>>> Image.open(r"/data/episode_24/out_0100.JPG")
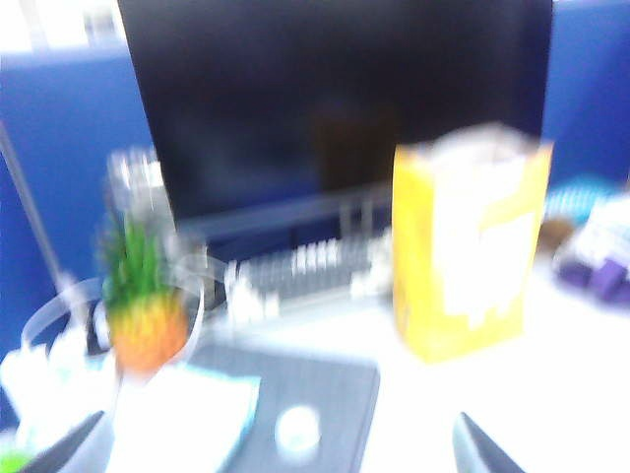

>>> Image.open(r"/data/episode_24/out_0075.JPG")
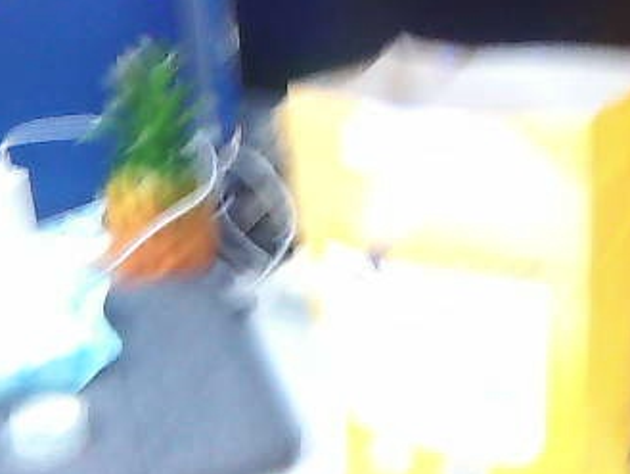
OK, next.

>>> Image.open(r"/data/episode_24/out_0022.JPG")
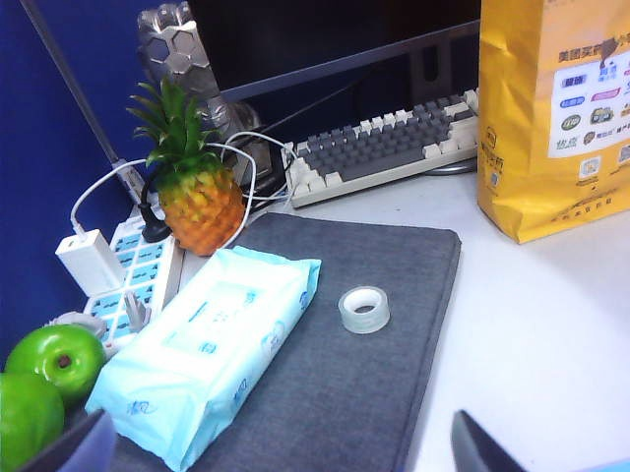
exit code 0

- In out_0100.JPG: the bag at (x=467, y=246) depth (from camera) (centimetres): 49
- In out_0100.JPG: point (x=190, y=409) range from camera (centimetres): 47
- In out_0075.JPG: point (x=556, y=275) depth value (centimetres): 36
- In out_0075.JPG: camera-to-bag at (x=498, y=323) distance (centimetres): 38
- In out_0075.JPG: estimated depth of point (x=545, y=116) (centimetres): 33
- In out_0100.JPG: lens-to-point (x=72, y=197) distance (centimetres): 74
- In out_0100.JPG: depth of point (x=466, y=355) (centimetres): 59
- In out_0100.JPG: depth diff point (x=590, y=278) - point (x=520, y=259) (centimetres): 15
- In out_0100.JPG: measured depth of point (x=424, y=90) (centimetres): 66
